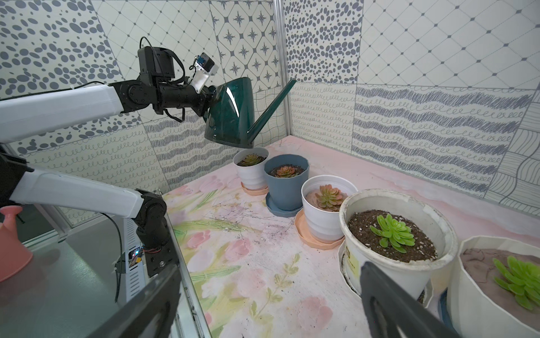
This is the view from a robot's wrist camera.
How far does the camera sit from point (413, 270)? Don't use digits.
ten inches
depth from camera for point (199, 198)
Don't use digits.
twenty-eight inches
camera to point (145, 51) distance pls
Don't use digits.
seventeen inches
Please tell me the depth of point (59, 250) as seen from the camera. Don't use digits.
twenty-three inches
How far does the camera sit from point (403, 122)? Don't use digits.
twenty-five inches
